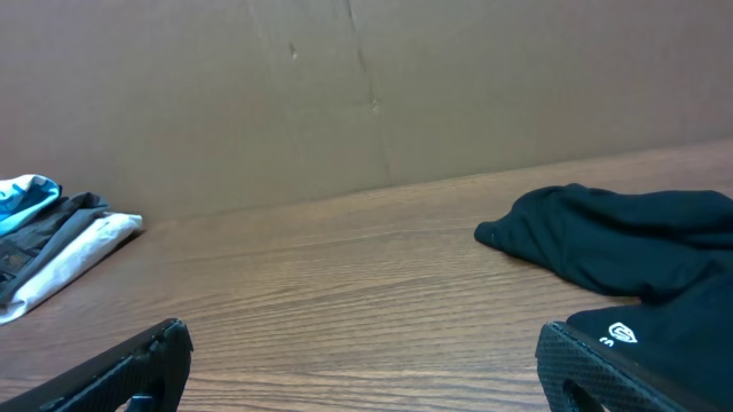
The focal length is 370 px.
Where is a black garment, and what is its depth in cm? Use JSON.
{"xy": [34, 244], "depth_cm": 57.0}
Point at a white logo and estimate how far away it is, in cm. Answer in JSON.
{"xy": [620, 331], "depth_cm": 26.8}
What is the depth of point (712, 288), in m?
0.274
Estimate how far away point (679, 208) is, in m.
0.336
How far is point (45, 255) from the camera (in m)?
0.575
